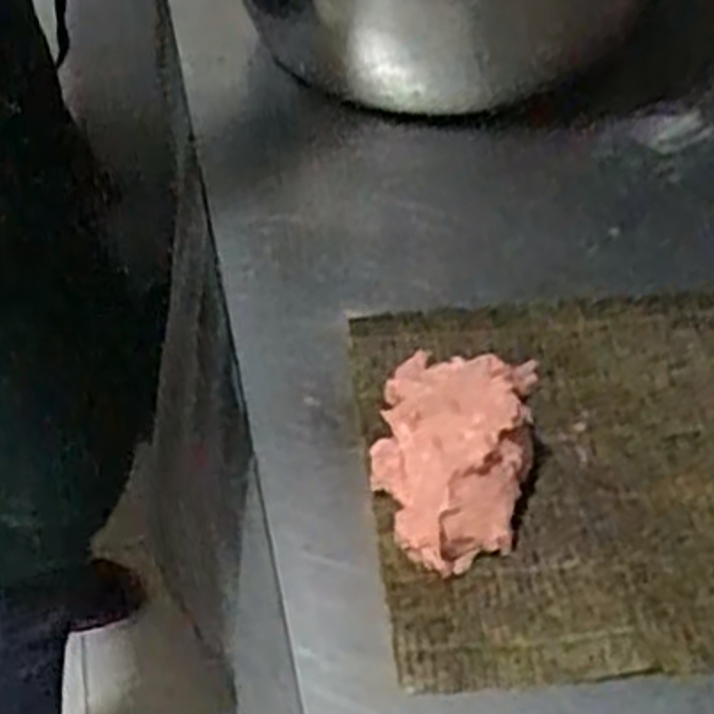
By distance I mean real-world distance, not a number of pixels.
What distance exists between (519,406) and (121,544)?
2.666 ft

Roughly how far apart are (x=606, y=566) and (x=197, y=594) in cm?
82.6

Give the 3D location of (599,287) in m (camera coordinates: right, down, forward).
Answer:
(0.117, -0.033, 0.614)

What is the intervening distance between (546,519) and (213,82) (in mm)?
381

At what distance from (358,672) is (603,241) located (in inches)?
10.78

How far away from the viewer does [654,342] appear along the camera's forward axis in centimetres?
58.4

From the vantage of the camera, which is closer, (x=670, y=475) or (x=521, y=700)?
(x=521, y=700)

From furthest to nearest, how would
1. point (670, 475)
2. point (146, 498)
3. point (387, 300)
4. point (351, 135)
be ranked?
1. point (146, 498)
2. point (351, 135)
3. point (387, 300)
4. point (670, 475)

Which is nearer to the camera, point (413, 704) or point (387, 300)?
point (413, 704)

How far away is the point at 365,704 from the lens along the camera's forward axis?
1.523 feet

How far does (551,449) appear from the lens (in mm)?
537

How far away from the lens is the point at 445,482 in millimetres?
494

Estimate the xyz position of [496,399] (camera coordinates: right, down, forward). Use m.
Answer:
(0.057, 0.017, 0.511)

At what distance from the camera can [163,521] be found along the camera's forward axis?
122.0 cm

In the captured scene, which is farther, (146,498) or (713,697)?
(146,498)

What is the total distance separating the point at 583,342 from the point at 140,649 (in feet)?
2.776

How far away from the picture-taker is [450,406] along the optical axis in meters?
0.525

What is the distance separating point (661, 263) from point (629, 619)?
0.668 ft

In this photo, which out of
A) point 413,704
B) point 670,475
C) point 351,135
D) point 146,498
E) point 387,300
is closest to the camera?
point 413,704

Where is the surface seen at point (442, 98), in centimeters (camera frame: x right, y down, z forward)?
(4.4, -13.6, 65.5)

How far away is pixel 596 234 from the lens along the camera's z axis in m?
0.641

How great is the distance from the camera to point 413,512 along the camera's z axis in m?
0.499

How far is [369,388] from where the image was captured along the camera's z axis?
0.556 m
